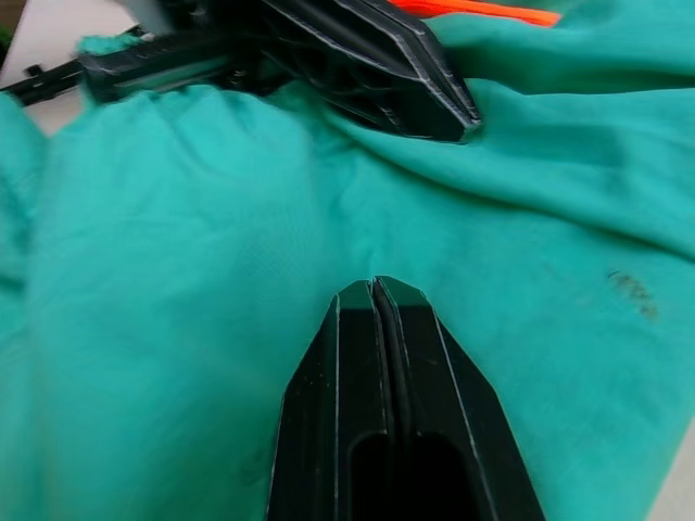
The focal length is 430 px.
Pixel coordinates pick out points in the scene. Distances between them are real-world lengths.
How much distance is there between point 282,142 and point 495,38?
2.45 inches

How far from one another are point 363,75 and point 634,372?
92 mm

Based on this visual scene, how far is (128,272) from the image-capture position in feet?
0.289

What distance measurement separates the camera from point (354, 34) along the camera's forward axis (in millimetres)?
110

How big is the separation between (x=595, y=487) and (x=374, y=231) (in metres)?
0.068

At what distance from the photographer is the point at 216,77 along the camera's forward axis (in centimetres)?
13.8

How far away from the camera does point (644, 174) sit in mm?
96

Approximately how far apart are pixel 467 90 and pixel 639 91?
0.137ft

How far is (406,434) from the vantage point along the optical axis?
5.8 cm

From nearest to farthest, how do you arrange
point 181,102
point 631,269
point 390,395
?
point 390,395
point 631,269
point 181,102

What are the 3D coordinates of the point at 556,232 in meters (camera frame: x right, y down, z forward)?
(0.047, -0.005, 0.096)

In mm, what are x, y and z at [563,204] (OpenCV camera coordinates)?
(49, -12, 96)

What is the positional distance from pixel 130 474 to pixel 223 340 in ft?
0.087

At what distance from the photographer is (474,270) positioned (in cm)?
9.7

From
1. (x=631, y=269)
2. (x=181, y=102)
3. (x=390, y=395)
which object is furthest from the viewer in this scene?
(x=181, y=102)

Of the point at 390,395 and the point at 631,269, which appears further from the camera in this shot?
the point at 631,269

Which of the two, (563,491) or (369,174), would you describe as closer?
(563,491)

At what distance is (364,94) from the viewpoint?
0.118 metres

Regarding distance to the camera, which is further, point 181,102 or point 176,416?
point 181,102

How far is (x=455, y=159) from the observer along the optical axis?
107mm

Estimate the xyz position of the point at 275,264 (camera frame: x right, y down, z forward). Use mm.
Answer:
(-17, 2, 97)

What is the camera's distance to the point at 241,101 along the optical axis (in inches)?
4.90

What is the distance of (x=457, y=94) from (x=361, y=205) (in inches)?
1.45
